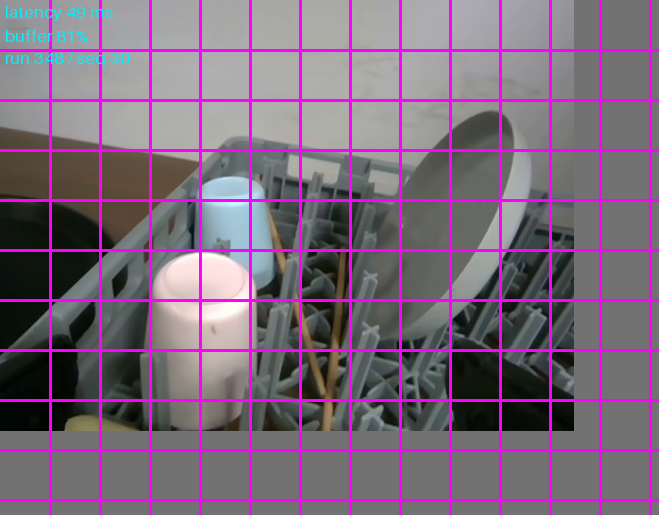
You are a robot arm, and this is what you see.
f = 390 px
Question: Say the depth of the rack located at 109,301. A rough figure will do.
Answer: About 23 cm from the camera.

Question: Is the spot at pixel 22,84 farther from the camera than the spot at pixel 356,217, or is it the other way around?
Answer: I'd go with the spot at pixel 22,84.

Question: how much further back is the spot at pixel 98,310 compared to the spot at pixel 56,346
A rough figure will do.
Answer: Approximately 14 cm.

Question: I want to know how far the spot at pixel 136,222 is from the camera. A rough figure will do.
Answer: 45 cm, roughly.

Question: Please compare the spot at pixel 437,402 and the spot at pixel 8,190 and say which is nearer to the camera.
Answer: The spot at pixel 437,402 is the nearer one.

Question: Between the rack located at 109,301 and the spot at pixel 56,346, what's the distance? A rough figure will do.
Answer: Just about 16 cm.

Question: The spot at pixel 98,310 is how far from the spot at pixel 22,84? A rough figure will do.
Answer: ~59 cm

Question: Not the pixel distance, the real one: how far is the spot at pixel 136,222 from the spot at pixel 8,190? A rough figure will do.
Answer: Somewhere around 19 cm.

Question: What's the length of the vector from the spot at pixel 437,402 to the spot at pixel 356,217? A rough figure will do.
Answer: Approximately 24 cm.

